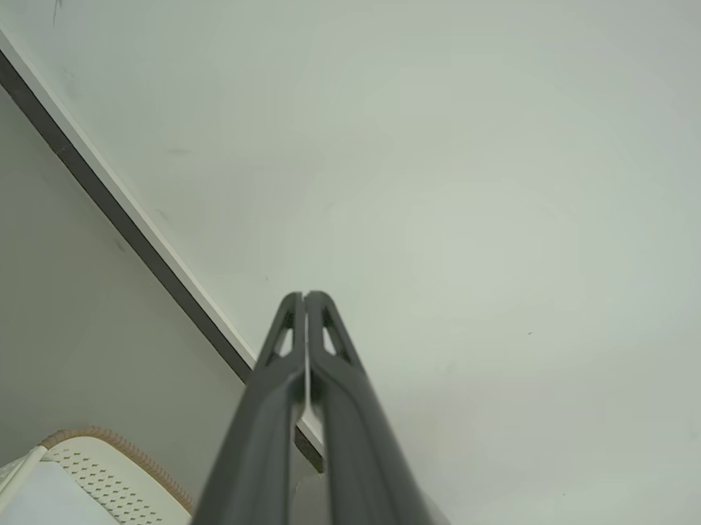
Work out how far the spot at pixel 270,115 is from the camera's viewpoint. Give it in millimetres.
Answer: Close to 611 millimetres.
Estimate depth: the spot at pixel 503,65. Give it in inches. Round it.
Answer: The camera is 23 inches from the spot at pixel 503,65.
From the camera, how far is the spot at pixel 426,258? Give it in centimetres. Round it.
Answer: It's 73 centimetres away.
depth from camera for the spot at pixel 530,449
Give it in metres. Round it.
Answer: 0.97 metres or so.
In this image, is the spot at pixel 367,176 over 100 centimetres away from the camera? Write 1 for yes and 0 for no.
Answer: 0
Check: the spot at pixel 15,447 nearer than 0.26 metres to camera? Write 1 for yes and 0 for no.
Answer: 0
